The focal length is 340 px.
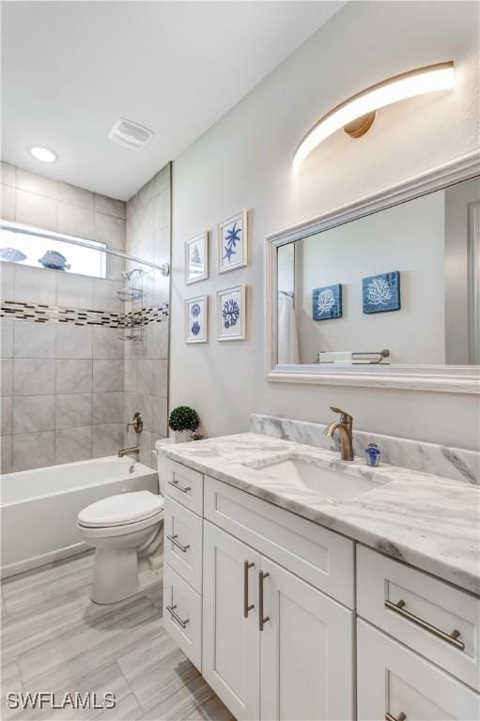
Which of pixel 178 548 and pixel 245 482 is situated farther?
pixel 178 548

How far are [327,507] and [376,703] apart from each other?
0.36 meters

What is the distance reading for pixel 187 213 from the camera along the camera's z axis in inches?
90.4

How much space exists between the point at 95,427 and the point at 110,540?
138 centimetres

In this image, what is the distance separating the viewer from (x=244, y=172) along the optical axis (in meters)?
1.82

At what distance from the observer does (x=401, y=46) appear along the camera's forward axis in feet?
3.85

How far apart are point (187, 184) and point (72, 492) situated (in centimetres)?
219

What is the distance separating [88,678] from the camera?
4.33 feet

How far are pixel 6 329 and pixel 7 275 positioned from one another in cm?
40

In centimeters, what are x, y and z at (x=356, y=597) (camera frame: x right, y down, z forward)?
(24, 49, 70)

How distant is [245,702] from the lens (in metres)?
0.99

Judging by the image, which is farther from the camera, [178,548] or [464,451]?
[178,548]

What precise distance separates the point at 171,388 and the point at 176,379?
95mm

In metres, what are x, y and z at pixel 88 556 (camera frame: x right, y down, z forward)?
(-0.99, 1.28, 2.21)

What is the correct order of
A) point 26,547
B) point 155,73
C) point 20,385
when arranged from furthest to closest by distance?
1. point 20,385
2. point 26,547
3. point 155,73

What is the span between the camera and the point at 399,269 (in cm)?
117

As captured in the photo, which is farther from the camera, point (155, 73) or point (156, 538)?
point (156, 538)

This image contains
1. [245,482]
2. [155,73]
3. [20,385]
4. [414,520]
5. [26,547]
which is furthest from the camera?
[20,385]

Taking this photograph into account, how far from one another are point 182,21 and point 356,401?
1768 mm

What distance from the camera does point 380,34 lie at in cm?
123

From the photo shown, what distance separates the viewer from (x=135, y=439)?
290 cm

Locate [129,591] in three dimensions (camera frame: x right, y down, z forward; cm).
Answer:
(-59, 124, 180)

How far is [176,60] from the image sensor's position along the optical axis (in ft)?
5.40
